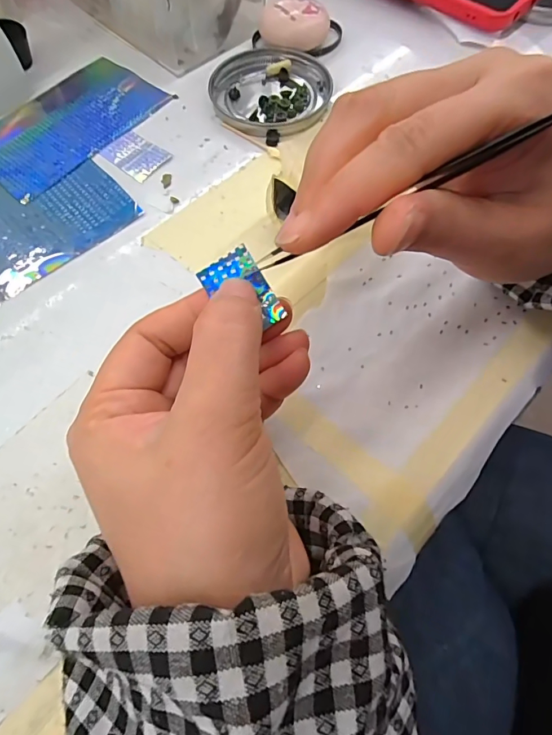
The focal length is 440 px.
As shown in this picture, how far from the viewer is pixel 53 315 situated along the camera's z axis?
0.730 feet

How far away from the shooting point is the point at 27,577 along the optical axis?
0.570 feet

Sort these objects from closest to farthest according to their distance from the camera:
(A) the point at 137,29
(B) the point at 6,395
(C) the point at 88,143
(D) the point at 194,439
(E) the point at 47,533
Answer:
1. (D) the point at 194,439
2. (E) the point at 47,533
3. (B) the point at 6,395
4. (C) the point at 88,143
5. (A) the point at 137,29

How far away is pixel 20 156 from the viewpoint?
26.9 cm

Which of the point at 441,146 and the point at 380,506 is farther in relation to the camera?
the point at 380,506

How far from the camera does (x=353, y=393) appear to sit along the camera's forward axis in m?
0.21

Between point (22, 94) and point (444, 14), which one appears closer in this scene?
point (22, 94)

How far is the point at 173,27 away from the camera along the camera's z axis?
0.935ft

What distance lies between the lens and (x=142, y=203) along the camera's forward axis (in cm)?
25.4

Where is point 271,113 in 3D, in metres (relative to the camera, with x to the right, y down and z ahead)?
(-0.003, -0.165, 0.286)

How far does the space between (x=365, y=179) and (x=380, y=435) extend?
114 millimetres

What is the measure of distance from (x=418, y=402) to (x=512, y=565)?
0.20 meters

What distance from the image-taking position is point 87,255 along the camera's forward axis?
0.783ft

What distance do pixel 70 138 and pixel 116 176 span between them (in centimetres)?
4.6

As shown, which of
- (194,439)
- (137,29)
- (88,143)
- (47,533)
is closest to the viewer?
(194,439)

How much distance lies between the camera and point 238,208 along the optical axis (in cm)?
25.3

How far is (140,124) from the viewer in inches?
11.14

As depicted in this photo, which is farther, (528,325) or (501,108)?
(528,325)

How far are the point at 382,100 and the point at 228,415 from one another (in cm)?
10.4

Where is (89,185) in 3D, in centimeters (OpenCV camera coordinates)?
(-11.2, -11.0, 26.0)

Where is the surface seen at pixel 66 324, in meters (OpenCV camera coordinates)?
(-0.107, -0.022, 0.220)

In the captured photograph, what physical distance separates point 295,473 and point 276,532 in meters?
0.07
